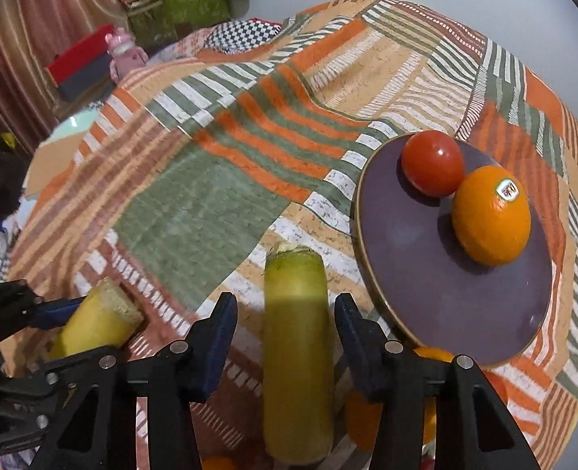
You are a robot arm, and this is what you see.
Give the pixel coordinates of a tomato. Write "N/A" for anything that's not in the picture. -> column 431, row 161
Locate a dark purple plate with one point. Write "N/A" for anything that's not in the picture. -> column 424, row 254
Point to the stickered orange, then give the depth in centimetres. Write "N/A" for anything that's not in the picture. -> column 490, row 214, 10.9 centimetres
